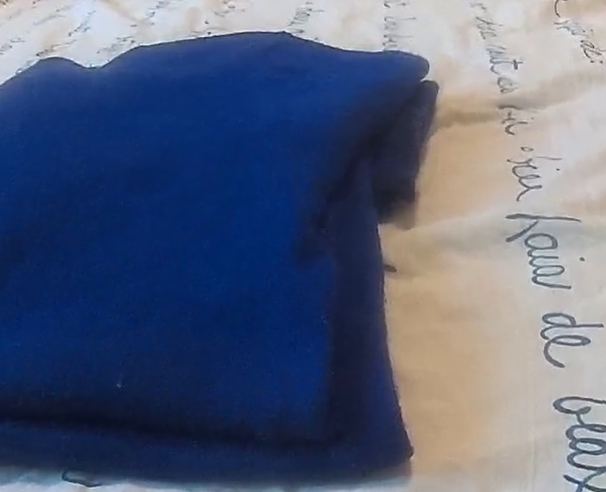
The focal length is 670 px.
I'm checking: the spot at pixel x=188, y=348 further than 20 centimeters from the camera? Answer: No
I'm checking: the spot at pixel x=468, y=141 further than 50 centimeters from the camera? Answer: No
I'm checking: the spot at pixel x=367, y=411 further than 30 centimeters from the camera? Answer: No
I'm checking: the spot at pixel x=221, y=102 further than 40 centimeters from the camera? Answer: No
